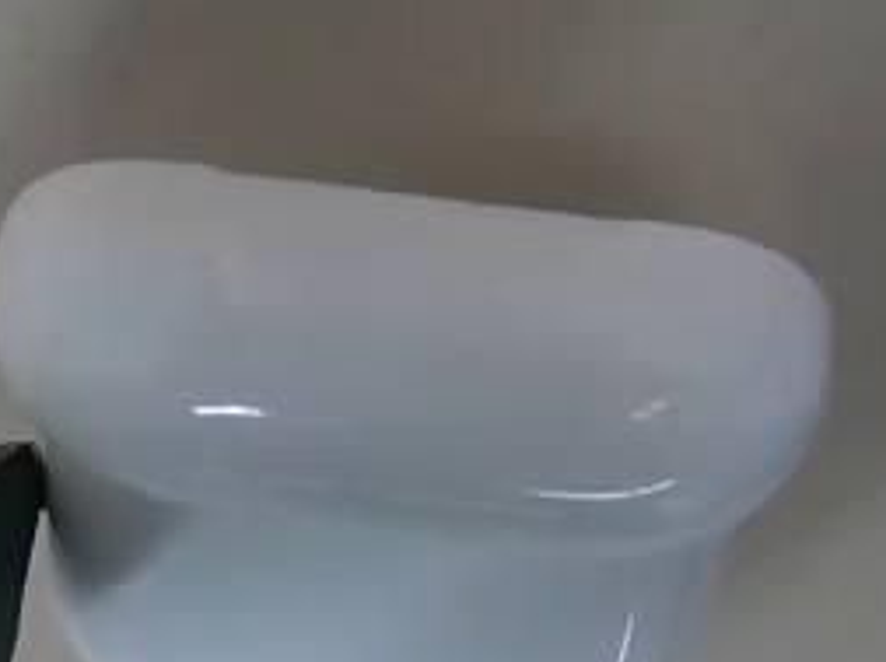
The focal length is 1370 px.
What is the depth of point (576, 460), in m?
0.082
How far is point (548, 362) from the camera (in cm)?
8.0
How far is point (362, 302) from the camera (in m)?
0.081
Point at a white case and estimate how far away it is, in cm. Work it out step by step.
Location: (407, 467)
Opposite edges: (35, 428), (747, 518)
Size in pixels = √((747 - 35)² + (518 - 428)²) = 718 px
Physical size ≈ 4.6 cm
Distance = focal length · physical size / size in pixels = 1370 · 4.6 / 718 = 8.8 cm
